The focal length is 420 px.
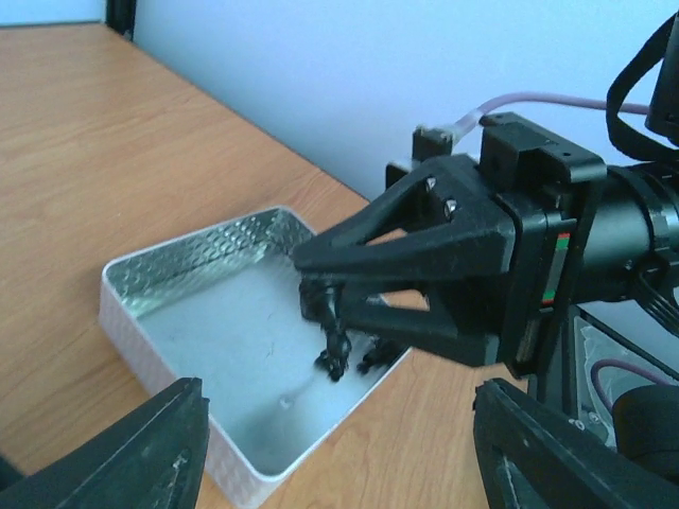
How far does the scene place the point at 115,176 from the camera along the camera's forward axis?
384 mm

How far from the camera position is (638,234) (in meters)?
0.154

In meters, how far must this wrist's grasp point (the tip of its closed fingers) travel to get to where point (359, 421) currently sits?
0.236

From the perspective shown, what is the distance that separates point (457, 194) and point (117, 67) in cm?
52.3

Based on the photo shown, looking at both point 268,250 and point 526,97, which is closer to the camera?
point 268,250

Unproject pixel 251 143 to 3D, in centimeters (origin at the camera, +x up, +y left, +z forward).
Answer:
(14.0, 10.5, 51.8)

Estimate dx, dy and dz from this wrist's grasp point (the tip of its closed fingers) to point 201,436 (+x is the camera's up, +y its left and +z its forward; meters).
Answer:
(-0.001, 0.028, -0.013)

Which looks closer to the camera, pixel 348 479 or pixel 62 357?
pixel 62 357

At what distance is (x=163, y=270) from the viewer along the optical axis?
31.1 cm

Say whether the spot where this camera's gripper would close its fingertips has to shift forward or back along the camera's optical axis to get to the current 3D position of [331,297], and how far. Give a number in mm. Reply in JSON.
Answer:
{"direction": "forward", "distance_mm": 75}

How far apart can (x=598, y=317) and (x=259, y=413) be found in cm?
49.4

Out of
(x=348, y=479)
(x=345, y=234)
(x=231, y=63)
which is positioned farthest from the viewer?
(x=231, y=63)

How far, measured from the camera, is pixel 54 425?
23.2cm

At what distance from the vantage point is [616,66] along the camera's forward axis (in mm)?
427

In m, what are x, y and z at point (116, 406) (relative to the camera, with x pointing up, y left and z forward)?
(-0.092, 0.135, 0.251)

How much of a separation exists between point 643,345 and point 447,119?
402 mm

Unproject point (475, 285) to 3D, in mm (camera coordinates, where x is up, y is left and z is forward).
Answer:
(-13, -59, 175)

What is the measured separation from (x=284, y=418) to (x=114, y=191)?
9.90 inches

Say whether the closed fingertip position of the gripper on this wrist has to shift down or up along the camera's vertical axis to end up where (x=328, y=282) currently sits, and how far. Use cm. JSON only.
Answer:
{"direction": "up", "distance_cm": 2.4}

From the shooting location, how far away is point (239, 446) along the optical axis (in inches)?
10.33

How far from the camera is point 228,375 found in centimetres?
29.3

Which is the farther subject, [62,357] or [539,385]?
[539,385]

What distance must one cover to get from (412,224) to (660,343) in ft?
1.800

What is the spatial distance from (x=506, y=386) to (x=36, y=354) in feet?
0.919

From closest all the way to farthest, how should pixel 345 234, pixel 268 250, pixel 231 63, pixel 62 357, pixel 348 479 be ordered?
pixel 345 234
pixel 62 357
pixel 348 479
pixel 268 250
pixel 231 63

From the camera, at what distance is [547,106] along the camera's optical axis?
470 millimetres

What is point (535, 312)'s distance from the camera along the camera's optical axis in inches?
6.07
